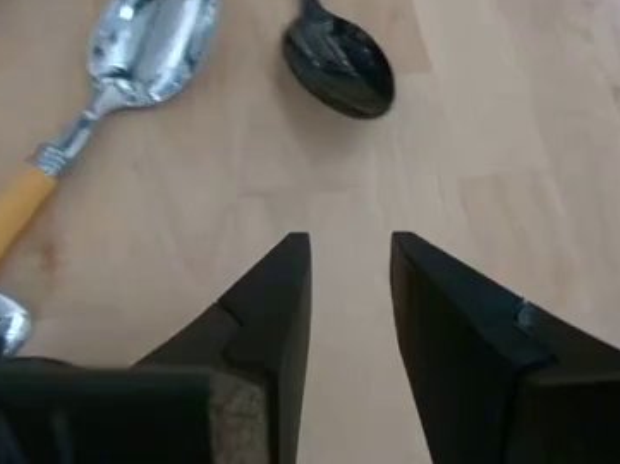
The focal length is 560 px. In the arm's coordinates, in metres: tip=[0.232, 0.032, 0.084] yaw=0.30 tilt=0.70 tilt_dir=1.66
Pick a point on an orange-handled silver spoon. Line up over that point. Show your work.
Orange-handled silver spoon: pixel (95, 78)
Where the gripper would land: (276, 293)
Error right in the picture ≈ -0.071 m
Error up in the picture ≈ 0.075 m
Picture right, in the arm's axes = (cos(yaw), sin(yaw)) = (cos(0.30), sin(0.30)) = (0.955, 0.296)
Picture up, in the arm's axes = (-sin(yaw), cos(yaw)) = (-0.296, 0.955)
Move = error right × picture right + error up × picture up = -0.071 × (0.955, 0.296) + 0.075 × (-0.296, 0.955) = (-0.090, 0.051) m
New position = tip + move = (0.232, 0.032) + (-0.090, 0.051) = (0.142, 0.083) m
Distance to move = √((-0.090)² + 0.051²) = 0.103 m
Already lined up (within 0.02 m)? 0.103 ≥ 0.02, so no
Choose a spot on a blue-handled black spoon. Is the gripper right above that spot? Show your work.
Blue-handled black spoon: pixel (330, 50)
Where the gripper would land: (276, 293)
Error right in the picture ≈ 0.016 m
Error up in the picture ≈ 0.089 m
Picture right, in the arm's axes = (cos(yaw), sin(yaw)) = (cos(0.30), sin(0.30)) = (0.955, 0.296)
Picture up, in the arm's axes = (-sin(yaw), cos(yaw)) = (-0.296, 0.955)
Move = error right × picture right + error up × picture up = 0.016 × (0.955, 0.296) + 0.089 × (-0.296, 0.955) = (-0.011, 0.090) m
New position = tip + move = (0.232, 0.032) + (-0.011, 0.090) = (0.221, 0.122) m
Distance to move = √((-0.011)² + 0.090²) = 0.091 m
Lined up (within 0.02 m)? 0.091 ≥ 0.02, so no
